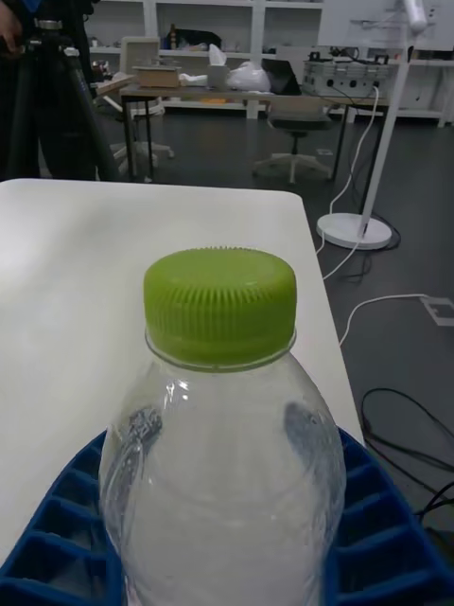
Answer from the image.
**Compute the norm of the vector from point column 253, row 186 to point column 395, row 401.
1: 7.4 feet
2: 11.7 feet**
1

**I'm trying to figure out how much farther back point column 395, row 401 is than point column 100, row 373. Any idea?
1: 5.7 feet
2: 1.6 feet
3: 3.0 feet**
3

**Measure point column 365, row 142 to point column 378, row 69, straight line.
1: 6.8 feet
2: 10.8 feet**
1

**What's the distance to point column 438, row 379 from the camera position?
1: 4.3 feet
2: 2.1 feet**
1

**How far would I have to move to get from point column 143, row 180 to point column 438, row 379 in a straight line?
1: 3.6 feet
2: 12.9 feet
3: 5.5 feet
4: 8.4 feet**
4

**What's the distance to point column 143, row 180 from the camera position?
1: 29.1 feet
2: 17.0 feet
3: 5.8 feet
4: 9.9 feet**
4

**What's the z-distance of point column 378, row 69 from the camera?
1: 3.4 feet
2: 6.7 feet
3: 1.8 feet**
2

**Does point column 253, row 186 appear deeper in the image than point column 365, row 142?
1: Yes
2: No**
2

